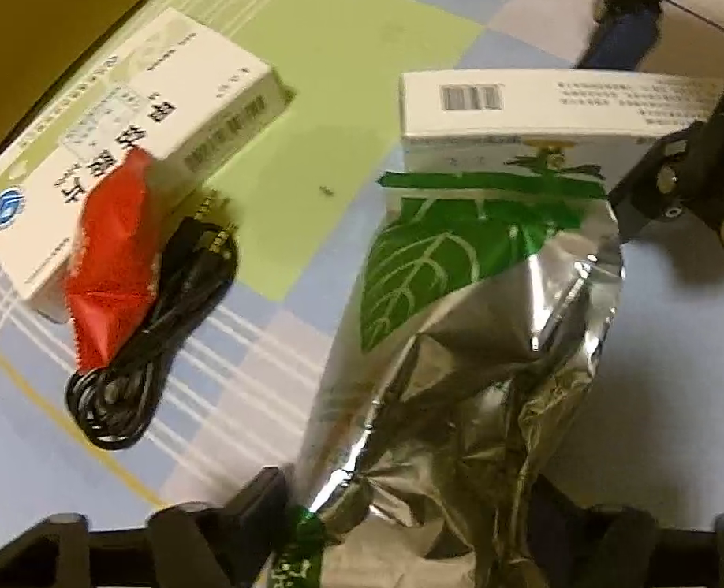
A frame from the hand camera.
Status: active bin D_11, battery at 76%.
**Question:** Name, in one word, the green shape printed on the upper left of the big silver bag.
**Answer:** Leaf

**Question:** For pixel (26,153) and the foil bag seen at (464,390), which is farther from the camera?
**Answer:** Pixel (26,153)

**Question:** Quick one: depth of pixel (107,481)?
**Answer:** 16.8 cm

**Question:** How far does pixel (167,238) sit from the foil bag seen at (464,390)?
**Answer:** 12.6 cm

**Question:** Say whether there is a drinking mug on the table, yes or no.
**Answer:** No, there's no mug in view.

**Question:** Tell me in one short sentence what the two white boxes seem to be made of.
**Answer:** They seem to be made of thin cardboard.

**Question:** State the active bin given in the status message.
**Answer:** The active bin is D_11.

